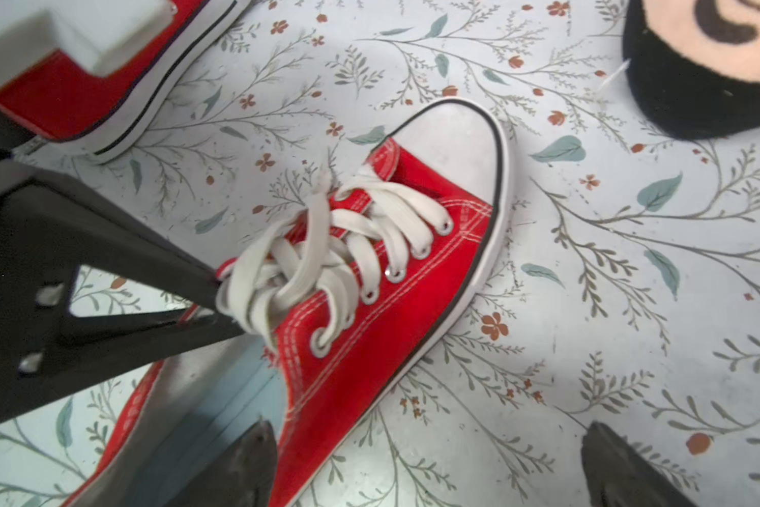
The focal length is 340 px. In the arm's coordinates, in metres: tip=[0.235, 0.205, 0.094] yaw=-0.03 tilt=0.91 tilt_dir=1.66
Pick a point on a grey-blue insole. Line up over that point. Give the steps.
Grey-blue insole: at (231, 400)
Going straight down, the gripper lands at: (456, 434)
Gap right in the picture ≈ -0.095 m
Gap up in the picture ≈ 0.012 m
Picture right, in the arm's axes = (cos(yaw), sin(yaw)) = (cos(-0.03), sin(-0.03)) = (1.000, -0.030)
Picture up, in the arm's axes = (-sin(yaw), cos(yaw)) = (0.030, 1.000)
Move = gap right × picture right + gap up × picture up = -0.095 × (1.000, -0.030) + 0.012 × (0.030, 1.000) = (-0.095, 0.015) m
New position = tip + move = (0.235, 0.205) + (-0.095, 0.015) = (0.140, 0.220) m
Length of the move = √((-0.095)² + 0.015²) = 0.096 m
Lined up to begin with (within 0.02 m)? 0.096 ≥ 0.02, so no
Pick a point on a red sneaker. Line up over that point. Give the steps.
Red sneaker: at (401, 288)
Going straight down, the gripper lands at: (456, 434)
Gap right in the picture ≈ -0.019 m
Gap up in the picture ≈ 0.054 m
Picture right, in the arm's axes = (cos(yaw), sin(yaw)) = (cos(-0.03), sin(-0.03)) = (1.000, -0.030)
Picture up, in the arm's axes = (-sin(yaw), cos(yaw)) = (0.030, 1.000)
Move = gap right × picture right + gap up × picture up = -0.019 × (1.000, -0.030) + 0.054 × (0.030, 1.000) = (-0.017, 0.055) m
New position = tip + move = (0.235, 0.205) + (-0.017, 0.055) = (0.218, 0.260) m
Length of the move = √((-0.017)² + 0.055²) = 0.058 m
Lined up to begin with (within 0.02 m)? 0.058 ≥ 0.02, so no
